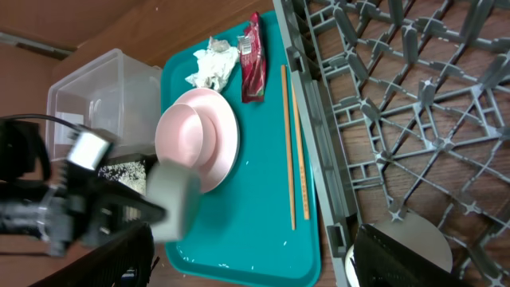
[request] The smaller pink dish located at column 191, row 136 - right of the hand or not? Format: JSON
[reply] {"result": false}
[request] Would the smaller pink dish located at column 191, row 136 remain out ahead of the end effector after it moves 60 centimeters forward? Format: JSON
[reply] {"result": false}
